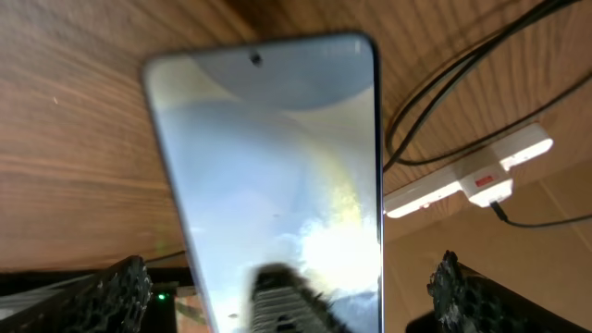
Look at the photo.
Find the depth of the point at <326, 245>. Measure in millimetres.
110 mm

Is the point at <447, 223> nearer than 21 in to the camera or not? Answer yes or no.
no

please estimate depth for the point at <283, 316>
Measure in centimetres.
11.7 cm

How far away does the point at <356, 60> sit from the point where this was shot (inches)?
3.4 in

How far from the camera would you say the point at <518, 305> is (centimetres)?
6.5 cm

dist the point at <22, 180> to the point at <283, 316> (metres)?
0.178 m

